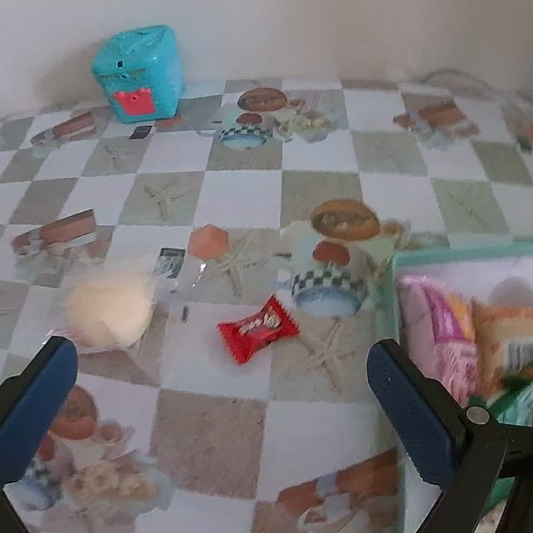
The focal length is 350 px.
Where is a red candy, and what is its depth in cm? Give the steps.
Position in the image: (249, 334)
Edges: (227, 346), (288, 313)
Apparent span = √((288 − 227)² + (346 − 313)²) = 69 px
Physical span ≈ 4.3 cm
Distance from the camera = focal length × physical span / apparent span = 350 × 4.3 / 69 = 21.8 cm
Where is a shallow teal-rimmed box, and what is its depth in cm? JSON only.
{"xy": [407, 261], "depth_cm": 19.6}
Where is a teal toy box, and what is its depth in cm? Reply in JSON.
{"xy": [135, 68], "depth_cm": 30.0}
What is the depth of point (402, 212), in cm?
24.7
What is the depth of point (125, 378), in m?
0.208
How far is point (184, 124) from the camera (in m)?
0.354
